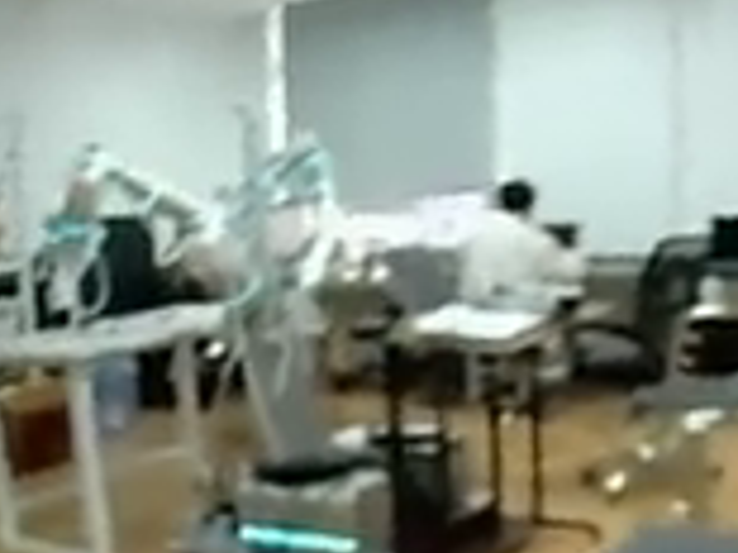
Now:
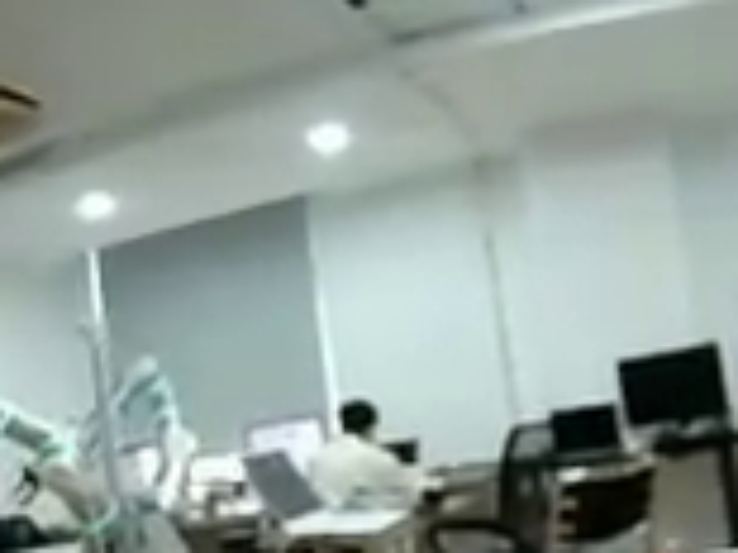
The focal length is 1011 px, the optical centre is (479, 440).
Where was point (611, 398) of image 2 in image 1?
out of view
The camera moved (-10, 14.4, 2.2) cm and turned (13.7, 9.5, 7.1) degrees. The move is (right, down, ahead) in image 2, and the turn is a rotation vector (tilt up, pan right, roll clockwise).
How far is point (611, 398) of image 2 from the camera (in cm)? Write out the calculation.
Match in image 1: out of view, so can't triangulate
Estimated depth ≈ 517.8 cm
